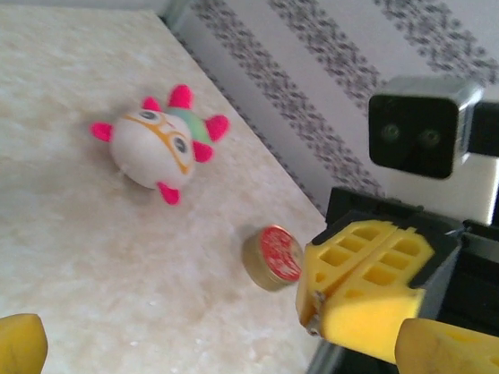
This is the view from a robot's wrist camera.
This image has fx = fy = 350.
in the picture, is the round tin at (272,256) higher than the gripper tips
yes
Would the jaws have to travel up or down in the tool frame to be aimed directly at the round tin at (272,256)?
down
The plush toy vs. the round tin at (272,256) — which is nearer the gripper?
the plush toy
